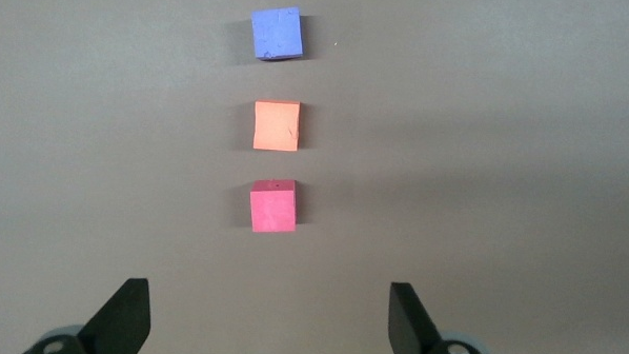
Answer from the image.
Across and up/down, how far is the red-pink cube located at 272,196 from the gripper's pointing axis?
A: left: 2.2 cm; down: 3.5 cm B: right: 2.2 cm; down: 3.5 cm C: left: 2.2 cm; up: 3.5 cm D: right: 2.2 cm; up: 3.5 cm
A
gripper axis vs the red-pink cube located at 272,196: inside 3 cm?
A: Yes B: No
B
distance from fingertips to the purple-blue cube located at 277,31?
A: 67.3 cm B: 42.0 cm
B
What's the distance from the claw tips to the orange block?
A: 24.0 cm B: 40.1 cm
B
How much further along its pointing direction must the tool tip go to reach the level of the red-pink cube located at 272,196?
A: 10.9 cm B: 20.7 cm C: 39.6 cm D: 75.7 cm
C
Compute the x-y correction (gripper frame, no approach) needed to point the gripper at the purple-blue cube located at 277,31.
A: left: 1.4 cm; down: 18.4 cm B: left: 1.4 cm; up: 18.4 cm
B
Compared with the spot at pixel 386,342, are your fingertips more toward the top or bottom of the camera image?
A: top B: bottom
A
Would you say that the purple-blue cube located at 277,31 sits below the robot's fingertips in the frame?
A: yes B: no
B
